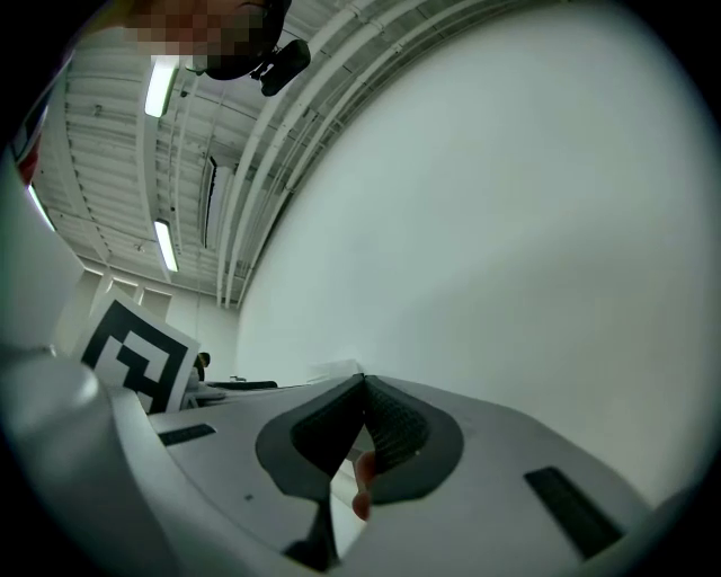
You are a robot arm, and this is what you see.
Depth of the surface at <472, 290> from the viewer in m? It's about 0.190m away.
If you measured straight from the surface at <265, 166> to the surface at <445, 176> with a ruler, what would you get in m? Best guess: 1.464m.
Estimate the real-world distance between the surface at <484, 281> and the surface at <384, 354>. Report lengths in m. roughly 0.184m
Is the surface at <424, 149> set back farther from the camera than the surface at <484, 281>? yes
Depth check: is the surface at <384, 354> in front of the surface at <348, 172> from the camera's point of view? yes
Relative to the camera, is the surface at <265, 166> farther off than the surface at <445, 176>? yes
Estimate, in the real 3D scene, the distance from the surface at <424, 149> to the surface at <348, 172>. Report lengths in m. Best guess: 0.367m.
